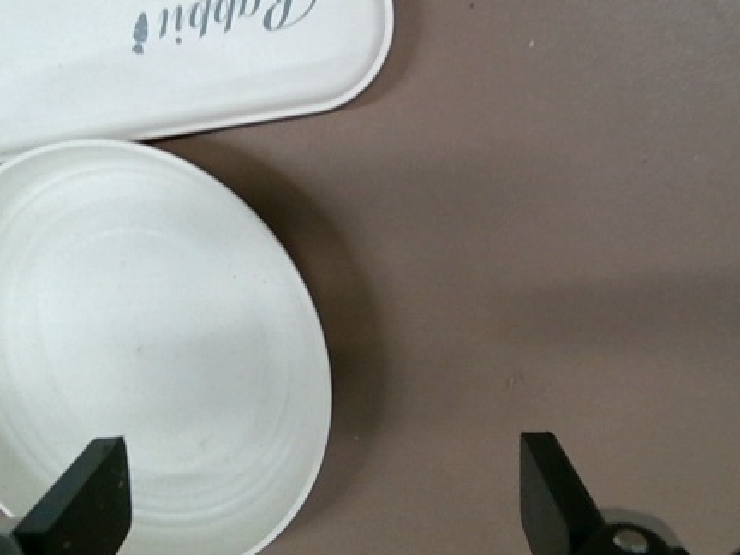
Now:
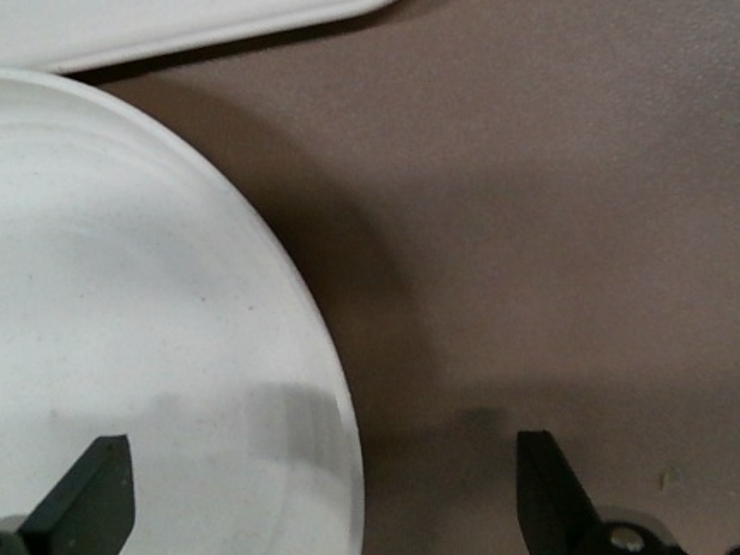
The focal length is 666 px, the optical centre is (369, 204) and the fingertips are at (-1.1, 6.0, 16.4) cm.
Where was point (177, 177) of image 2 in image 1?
[216, 202]
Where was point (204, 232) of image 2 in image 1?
[234, 235]
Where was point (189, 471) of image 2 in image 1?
[226, 383]
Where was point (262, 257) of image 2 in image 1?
[271, 250]
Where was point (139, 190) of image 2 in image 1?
[192, 210]
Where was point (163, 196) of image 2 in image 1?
[208, 213]
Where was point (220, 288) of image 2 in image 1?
[245, 269]
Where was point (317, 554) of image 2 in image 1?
[305, 432]
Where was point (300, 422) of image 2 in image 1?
[295, 351]
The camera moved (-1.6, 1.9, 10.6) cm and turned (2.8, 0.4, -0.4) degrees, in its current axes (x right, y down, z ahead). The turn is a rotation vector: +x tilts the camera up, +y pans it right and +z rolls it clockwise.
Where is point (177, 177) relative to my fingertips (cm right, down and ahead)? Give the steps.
Match in image 1: (216, 202)
Lens distortion: small
With the camera's turn undone = (216, 202) rotated by (-2.8, -0.4, 0.4) degrees = (211, 234)
Disparity in y = 234 - 177 = 57 px
Pixels from centre = 234 - 204 = 30 px
Depth = (focal length · move down - pixels from centre · move ahead) / disparity = (666 · 1.9 - 30 · 10.6) / 57 = (1265.4 - 318) / 57 = 947.4 / 57 = 16.6 cm
Right of the camera = (x - centre x) · depth / focal length = (177 - 369) · 16.6 / 666 = -4.8 cm
Down from the camera = (y - centre y) · depth / focal length = (177 - 204) · 16.6 / 666 = -0.7 cm
From the fingertips = (right, down, depth) - fingertips = (-4.8, -0.7, 16.6) - (-1.1, 6.0, 16.4) = (-3.7, -6.7, 0.2) cm
Between the fingers? no
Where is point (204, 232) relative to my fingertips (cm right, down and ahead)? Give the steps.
Match in image 1: (234, 235)
Lens distortion: small
With the camera's turn undone = (234, 235) rotated by (-2.8, -0.4, 0.4) degrees = (228, 267)
Disparity in y = 267 - 232 = 35 px
Pixels from centre = 267 - 204 = 63 px
Depth = (focal length · move down - pixels from centre · move ahead) / disparity = (666 · 1.9 - 63 · 10.6) / 35 = (1265.4 - 667.8) / 35 = 597.6 / 35 = 17.1 cm
Right of the camera = (x - centre x) · depth / focal length = (204 - 369) · 17.1 / 666 = -4.2 cm
Down from the camera = (y - centre y) · depth / focal length = (232 - 204) · 17.1 / 666 = 0.7 cm
From the fingertips = (right, down, depth) - fingertips = (-4.2, 0.7, 17.1) - (-1.1, 6.0, 16.4) = (-3.1, -5.3, 0.7) cm
Between the fingers? no
